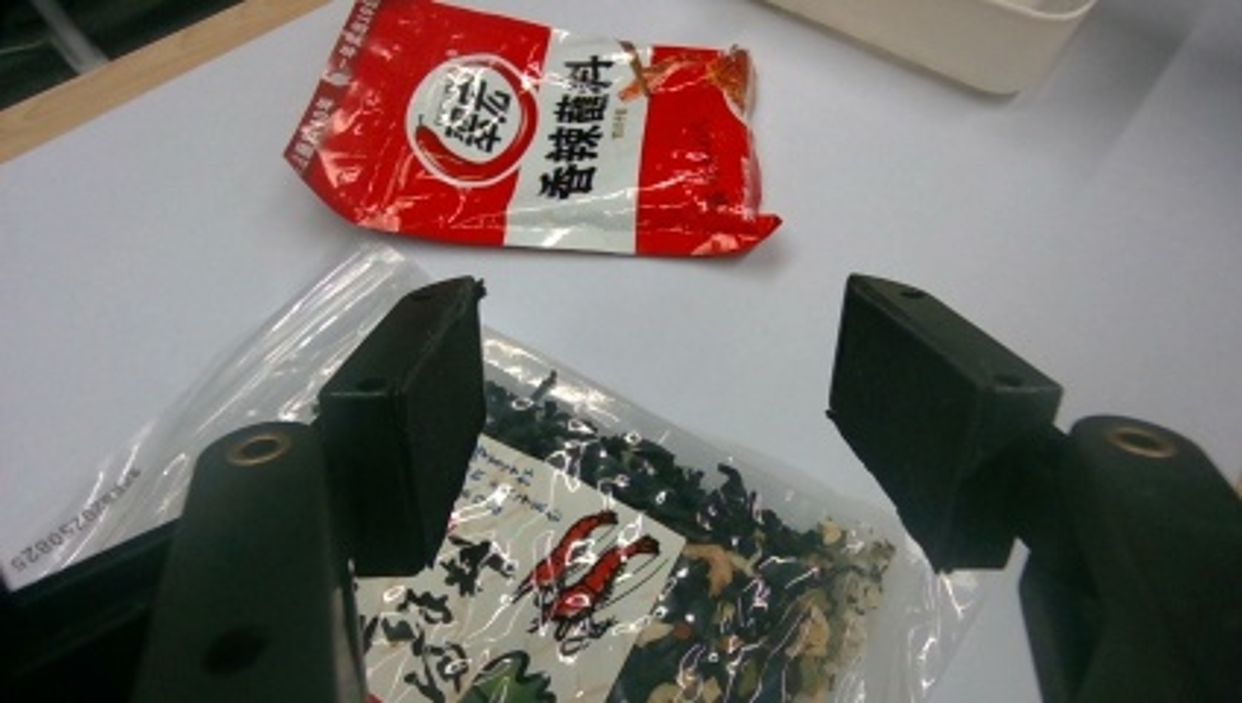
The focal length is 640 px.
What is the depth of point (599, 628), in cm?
17.8
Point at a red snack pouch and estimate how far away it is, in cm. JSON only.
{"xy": [540, 139], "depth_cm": 31.2}
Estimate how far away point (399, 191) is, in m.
0.286
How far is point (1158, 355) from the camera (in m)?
0.265
